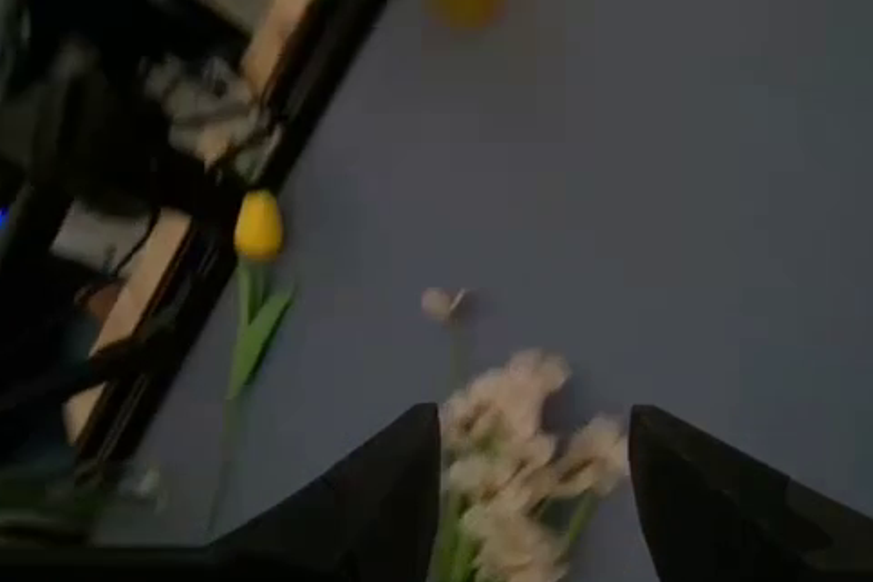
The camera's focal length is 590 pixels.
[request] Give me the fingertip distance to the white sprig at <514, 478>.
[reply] 0.16 m
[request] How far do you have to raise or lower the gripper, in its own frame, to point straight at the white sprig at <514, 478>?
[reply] down 0.10 m
